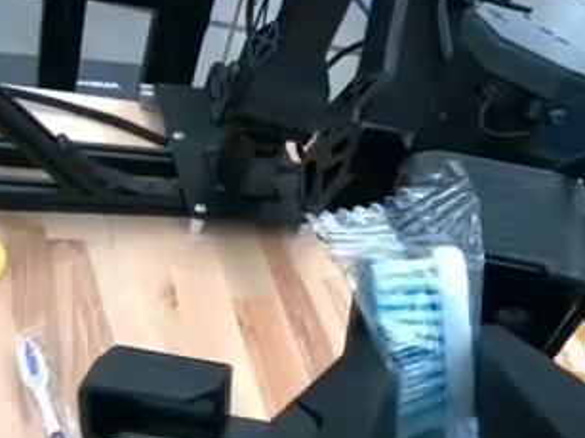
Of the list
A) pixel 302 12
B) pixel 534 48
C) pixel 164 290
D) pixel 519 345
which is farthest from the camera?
pixel 164 290

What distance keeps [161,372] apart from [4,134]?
0.374 m

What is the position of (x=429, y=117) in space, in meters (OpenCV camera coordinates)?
(0.048, -0.035, 0.212)

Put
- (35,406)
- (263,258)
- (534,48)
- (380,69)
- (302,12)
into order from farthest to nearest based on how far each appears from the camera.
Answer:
(263,258) → (302,12) → (35,406) → (380,69) → (534,48)

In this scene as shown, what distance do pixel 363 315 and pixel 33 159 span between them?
45.3 cm

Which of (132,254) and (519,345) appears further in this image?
(132,254)

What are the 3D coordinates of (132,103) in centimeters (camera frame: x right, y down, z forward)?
(-16.3, -11.9, 68.0)

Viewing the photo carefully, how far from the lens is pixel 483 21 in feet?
0.649

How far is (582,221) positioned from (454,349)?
69mm

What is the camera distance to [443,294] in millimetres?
98

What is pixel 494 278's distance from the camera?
143mm

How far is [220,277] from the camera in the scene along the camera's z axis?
1.763 feet

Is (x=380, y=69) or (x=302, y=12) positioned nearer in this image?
(x=380, y=69)

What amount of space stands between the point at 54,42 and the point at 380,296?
131.7 centimetres

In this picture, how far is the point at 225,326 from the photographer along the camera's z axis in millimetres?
496

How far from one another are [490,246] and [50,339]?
376 mm

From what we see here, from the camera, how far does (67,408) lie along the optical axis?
407 mm

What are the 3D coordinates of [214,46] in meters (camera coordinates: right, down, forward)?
(-0.113, -0.258, 0.968)

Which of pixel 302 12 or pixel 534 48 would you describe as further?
pixel 302 12

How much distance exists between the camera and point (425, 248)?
105mm

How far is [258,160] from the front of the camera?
1.892ft

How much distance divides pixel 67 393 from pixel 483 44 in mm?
346

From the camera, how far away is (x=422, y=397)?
0.098 meters
